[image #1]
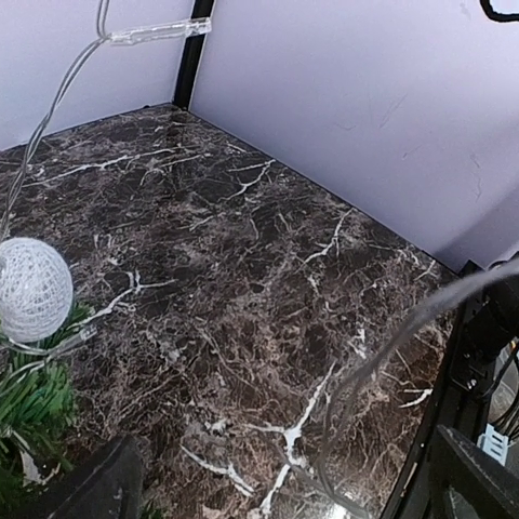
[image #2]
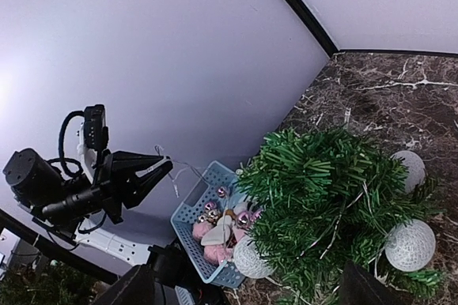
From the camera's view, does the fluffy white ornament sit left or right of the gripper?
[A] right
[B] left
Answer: [A] right
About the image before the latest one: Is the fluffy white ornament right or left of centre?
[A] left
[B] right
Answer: [A] left
